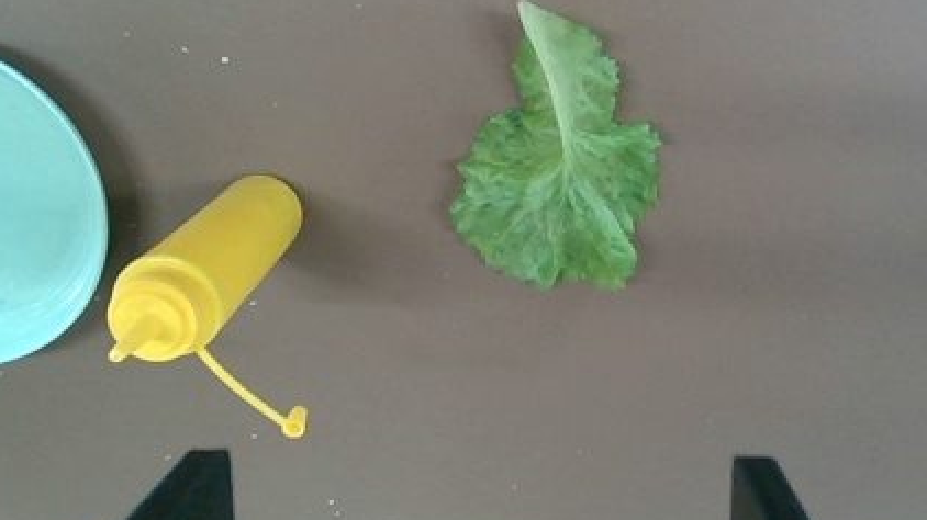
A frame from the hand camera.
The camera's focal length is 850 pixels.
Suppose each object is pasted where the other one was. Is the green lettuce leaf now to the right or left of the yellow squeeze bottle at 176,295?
left
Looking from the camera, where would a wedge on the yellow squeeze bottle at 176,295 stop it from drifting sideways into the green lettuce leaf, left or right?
right
